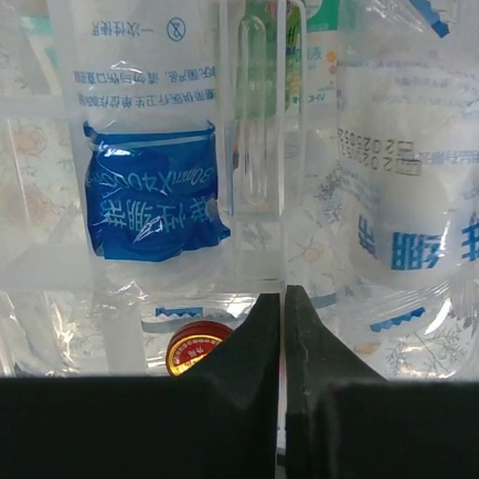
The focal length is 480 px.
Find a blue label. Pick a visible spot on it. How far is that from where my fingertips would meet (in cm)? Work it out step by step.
Where the fingertips would meet: pixel (284, 288), depth: about 14.9 cm
Blue label: pixel (150, 185), depth: about 10.8 cm
Ahead = object depth - fingertip depth = 10.8 - 14.9 = -4.1 cm
Right of the fingertips: about -3.0 cm
Down from the fingertips: about -2.8 cm
Straight-line distance = sqrt(ahead^2 + right^2 + down^2) = sqrt((-4.1)^2 + (-3.0)^2 + (-2.8)^2) = 5.8 cm
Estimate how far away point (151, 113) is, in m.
0.105
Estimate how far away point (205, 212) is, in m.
0.117
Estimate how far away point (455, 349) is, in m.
0.336
